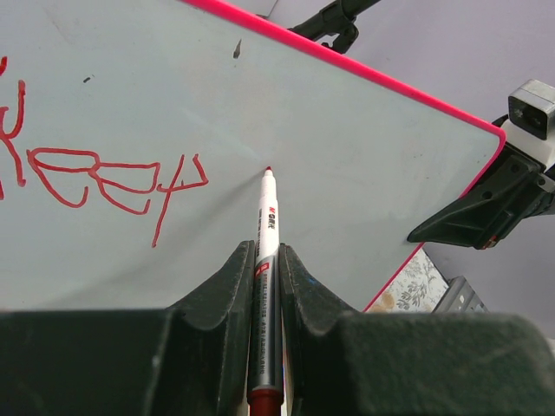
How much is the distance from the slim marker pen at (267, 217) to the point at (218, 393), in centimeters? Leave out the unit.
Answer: 10.1
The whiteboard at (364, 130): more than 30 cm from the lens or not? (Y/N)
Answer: N
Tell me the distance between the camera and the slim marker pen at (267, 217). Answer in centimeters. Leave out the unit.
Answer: 15.6
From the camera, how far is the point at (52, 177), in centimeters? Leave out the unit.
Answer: 14.9
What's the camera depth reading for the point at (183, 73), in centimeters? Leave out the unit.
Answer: 14.5
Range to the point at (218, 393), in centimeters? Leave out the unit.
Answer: 6.0
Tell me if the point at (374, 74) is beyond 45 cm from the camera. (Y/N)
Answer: N
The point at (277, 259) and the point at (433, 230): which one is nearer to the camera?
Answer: point at (277, 259)
